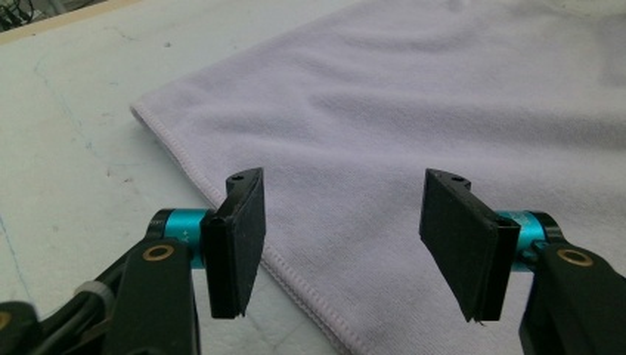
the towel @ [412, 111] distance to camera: 0.219 metres
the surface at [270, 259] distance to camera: 0.153 metres
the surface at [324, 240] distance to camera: 0.159 metres
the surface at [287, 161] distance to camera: 0.190 metres
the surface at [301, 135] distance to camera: 0.204 metres
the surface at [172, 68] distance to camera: 0.249 metres
